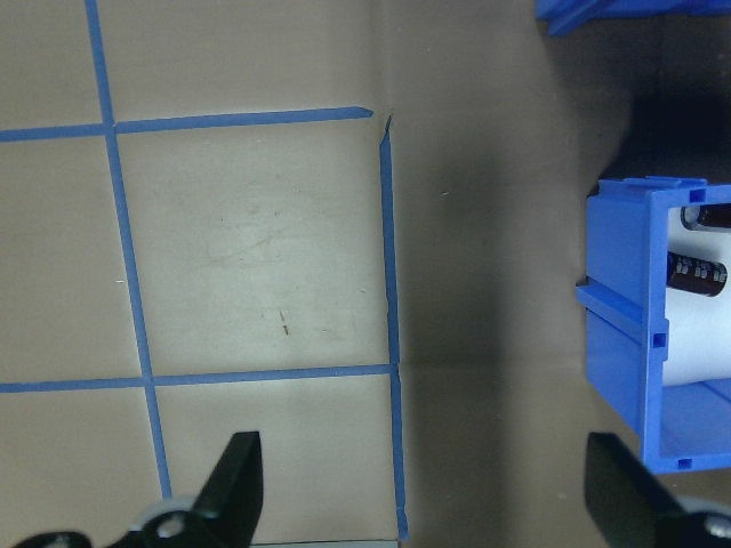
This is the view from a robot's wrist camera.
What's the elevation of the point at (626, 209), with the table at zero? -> ~8.2 centimetres
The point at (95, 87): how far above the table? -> ~0.0 centimetres
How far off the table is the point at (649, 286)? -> ~12.0 centimetres
